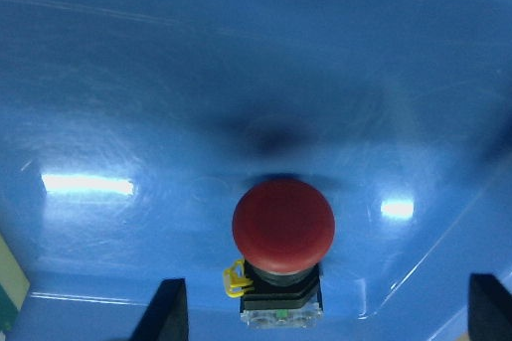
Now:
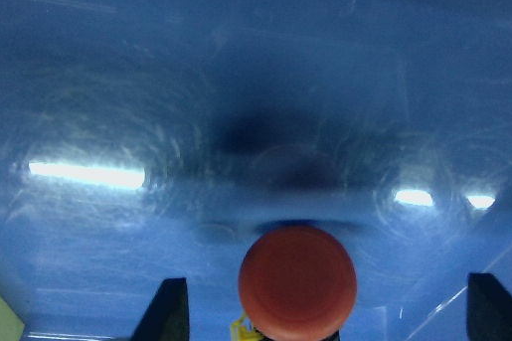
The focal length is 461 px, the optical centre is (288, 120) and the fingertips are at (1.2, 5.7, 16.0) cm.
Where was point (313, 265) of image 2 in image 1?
[297, 208]
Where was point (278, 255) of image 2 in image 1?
[266, 200]
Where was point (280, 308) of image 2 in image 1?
[268, 242]
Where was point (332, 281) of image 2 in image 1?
[313, 221]
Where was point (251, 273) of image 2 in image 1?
[243, 214]
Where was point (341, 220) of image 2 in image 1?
[321, 174]
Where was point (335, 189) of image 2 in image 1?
[316, 144]
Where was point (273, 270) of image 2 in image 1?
[262, 212]
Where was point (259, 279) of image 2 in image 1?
[251, 219]
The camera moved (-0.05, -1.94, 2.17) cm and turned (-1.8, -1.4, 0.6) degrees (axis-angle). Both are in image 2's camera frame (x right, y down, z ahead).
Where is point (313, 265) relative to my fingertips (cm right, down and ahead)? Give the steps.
In image 1: (297, 208)
Lens distortion: small
With the camera's turn undone = (297, 208) rotated by (1.8, 1.4, -0.6) degrees = (309, 193)
Disparity in y = 193 - 265 = -72 px
Pixels from centre = 193 - 120 = 73 px
Depth = (focal length · move down - pixels from centre · move ahead) / disparity = (461 · (-1.94) - 73 · 2.17) / (-72) = (-894.34 - 158.41) / (-72) = -1052.75 / (-72) = 14.6 cm
Right of the camera = (x - centre x) · depth / focal length = (313 - 288) · 14.6 / 461 = 0.8 cm
Down from the camera = (y - centre y) · depth / focal length = (265 - 120) · 14.6 / 461 = 4.6 cm
From the fingertips = (right, down, depth) - fingertips = (0.8, 4.6, 14.6) - (1.2, 5.7, 16.0) = (-0.4, -1.1, -1.4) cm
Would closing now pinch that exact spot? maybe
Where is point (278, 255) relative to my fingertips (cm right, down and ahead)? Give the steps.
In image 1: (266, 200)
Lens distortion: small
With the camera's turn undone = (266, 200) rotated by (1.8, 1.4, -0.6) degrees = (278, 185)
Disparity in y = 185 - 255 = -70 px
Pixels from centre = 185 - 120 = 65 px
Depth = (focal length · move down - pixels from centre · move ahead) / disparity = (461 · (-1.94) - 65 · 2.17) / (-70) = (-894.34 - 141.05) / (-70) = -1035.39 / (-70) = 14.8 cm
Right of the camera = (x - centre x) · depth / focal length = (278 - 288) · 14.8 / 461 = -0.3 cm
Down from the camera = (y - centre y) · depth / focal length = (255 - 120) · 14.8 / 461 = 4.3 cm
From the fingertips = (right, down, depth) - fingertips = (-0.3, 4.3, 14.8) - (1.2, 5.7, 16.0) = (-1.5, -1.4, -1.2) cm
Would closing now pinch that exact spot? maybe
